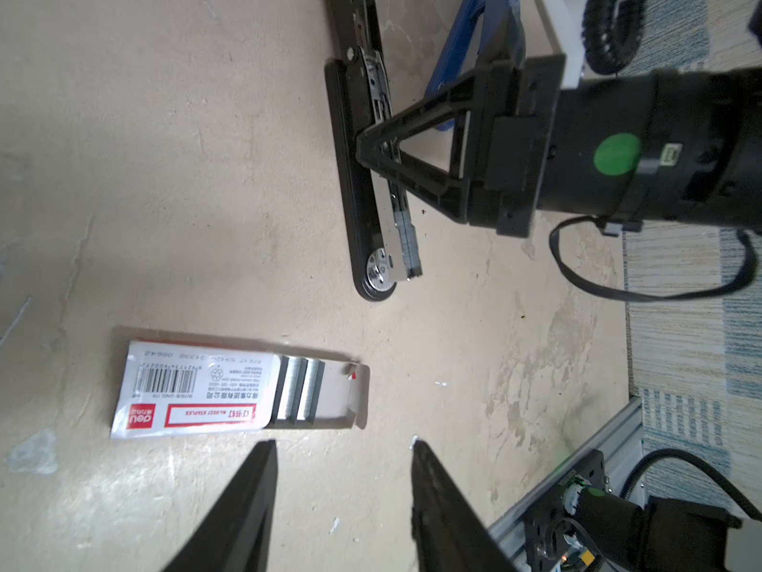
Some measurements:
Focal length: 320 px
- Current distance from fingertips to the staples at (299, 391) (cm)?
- 10.3cm
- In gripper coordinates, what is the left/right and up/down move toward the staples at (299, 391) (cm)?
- left 2.4cm, down 5.7cm
